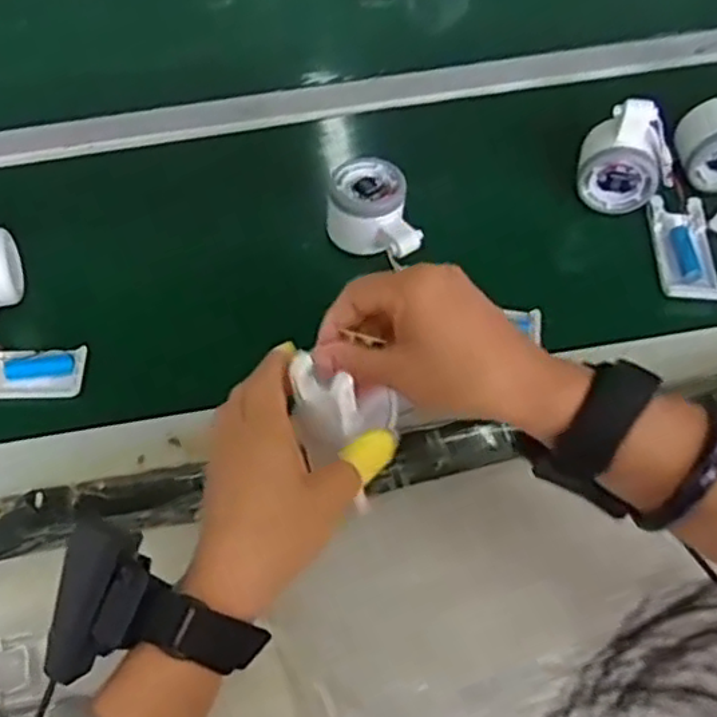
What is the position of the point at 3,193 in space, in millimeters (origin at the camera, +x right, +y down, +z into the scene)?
(-372, -168, 744)

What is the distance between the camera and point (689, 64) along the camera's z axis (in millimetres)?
796

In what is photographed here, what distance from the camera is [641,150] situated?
0.630 m

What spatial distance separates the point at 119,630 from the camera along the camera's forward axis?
1.025 feet

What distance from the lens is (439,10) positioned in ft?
2.941

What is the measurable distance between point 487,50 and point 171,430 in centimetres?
64.6

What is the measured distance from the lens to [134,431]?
1.667 ft

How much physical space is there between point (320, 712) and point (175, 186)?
24.22 inches

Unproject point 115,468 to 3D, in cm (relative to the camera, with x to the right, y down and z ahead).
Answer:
(-16.7, 7.6, 48.5)

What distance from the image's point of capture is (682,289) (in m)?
0.611

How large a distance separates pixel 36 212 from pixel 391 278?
525mm

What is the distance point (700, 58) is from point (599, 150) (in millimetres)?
238

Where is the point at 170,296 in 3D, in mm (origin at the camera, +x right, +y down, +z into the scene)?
(-227, -69, 861)

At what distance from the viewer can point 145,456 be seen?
49.3 centimetres

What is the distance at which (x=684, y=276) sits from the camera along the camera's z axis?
616 millimetres

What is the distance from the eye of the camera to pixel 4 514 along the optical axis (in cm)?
45.5

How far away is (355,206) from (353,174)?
0.093 ft
